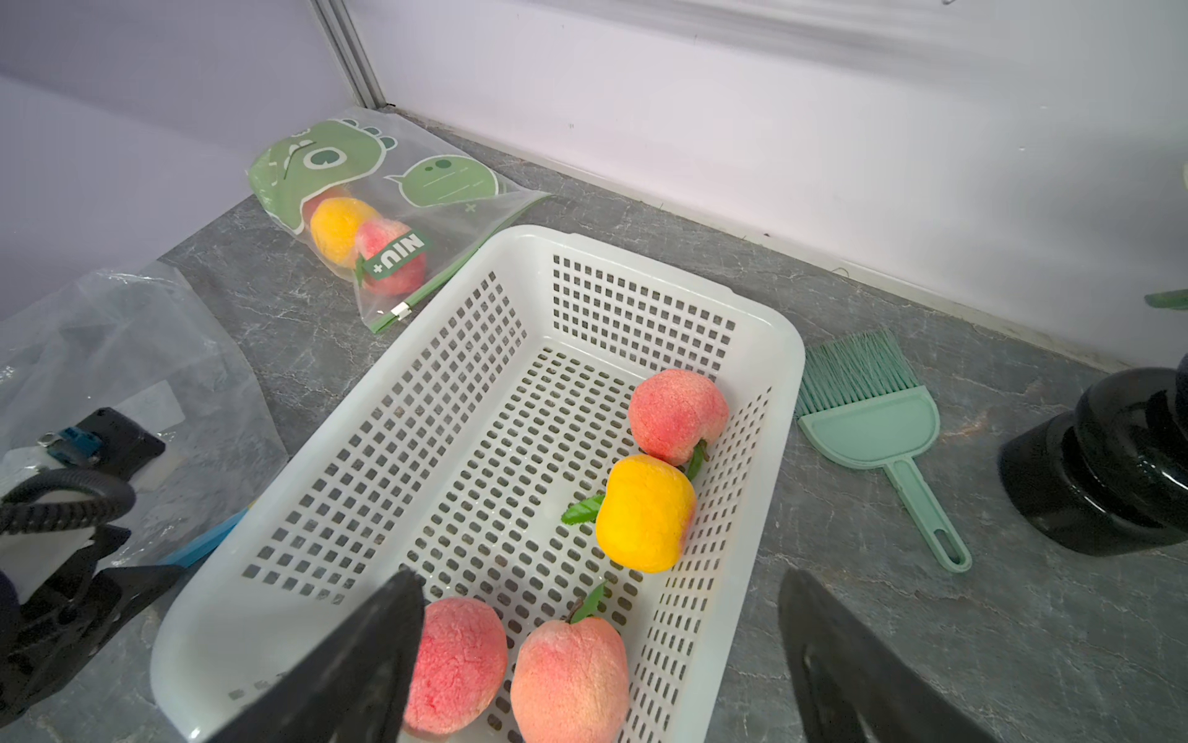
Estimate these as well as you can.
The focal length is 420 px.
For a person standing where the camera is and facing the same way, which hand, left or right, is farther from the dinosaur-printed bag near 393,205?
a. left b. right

b.

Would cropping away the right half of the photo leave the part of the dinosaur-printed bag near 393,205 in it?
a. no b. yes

b.

